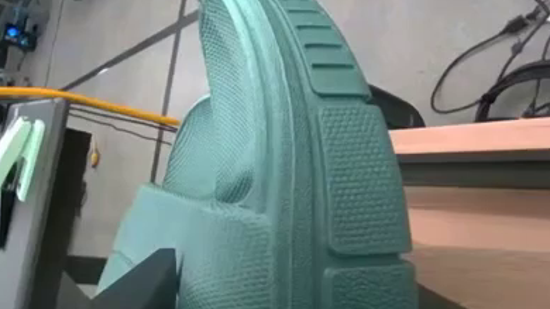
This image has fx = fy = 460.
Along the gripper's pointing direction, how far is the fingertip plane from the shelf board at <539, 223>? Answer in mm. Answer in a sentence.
Projected onto the approach axis, the distance from the fingertips to the shelf board at <539, 223> comes to 131 millimeters.
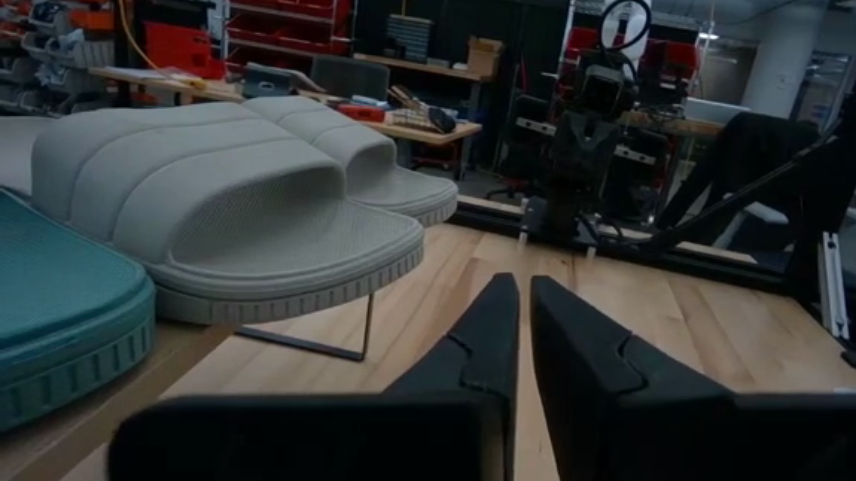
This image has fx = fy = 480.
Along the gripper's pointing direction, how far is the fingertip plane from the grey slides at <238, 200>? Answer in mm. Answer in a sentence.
Projected onto the approach axis, the distance from the fingertips to the grey slides at <238, 200> comes to 79 millimeters.
